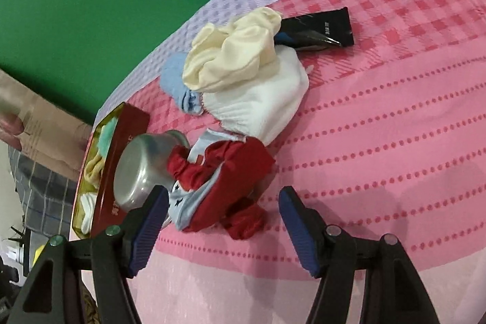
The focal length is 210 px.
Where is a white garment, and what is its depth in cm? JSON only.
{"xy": [261, 104], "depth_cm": 12.7}
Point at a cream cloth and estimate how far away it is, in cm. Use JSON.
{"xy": [237, 50], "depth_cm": 11.9}
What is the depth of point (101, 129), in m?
0.397
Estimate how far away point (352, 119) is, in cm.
11.5
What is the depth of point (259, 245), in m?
0.125
